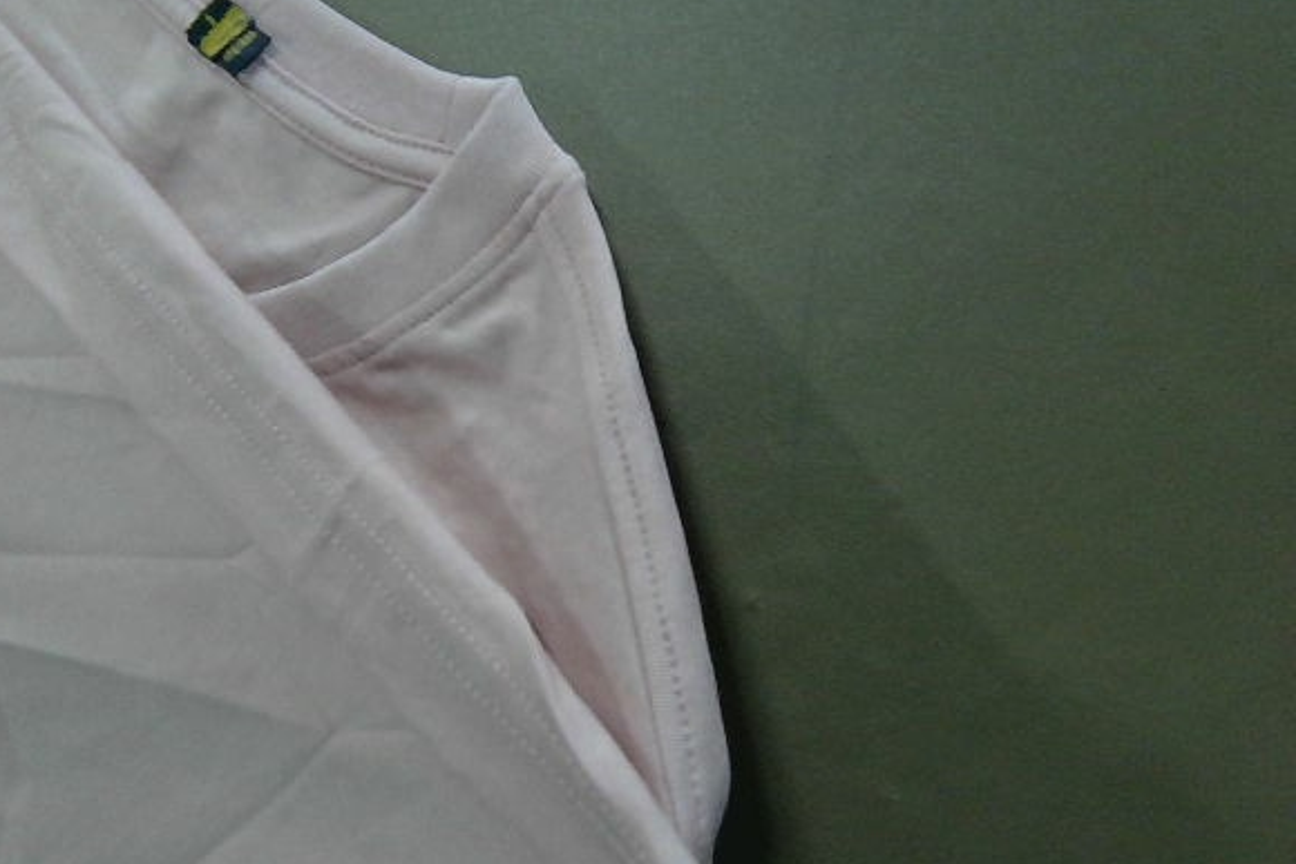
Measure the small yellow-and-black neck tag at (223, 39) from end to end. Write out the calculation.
True span ≈ 1.2 cm
Edge pixels: (205, 58), (246, 17)
Span in pixels = √((246 - 205)² + (58 - 17)²) = 58 px
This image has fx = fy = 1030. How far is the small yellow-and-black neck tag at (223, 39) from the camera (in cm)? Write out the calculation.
Distance = focal length × true span / span in pixels = 1030 × 1.2 / 58 = 21.3 cm
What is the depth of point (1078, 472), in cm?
17.8
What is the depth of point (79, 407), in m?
0.224
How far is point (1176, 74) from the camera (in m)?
0.177
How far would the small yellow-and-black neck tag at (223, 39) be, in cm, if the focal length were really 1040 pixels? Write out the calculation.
Distance = focal length × true span / span in pixels = 1040 × 1.2 / 58 = 21.5 cm
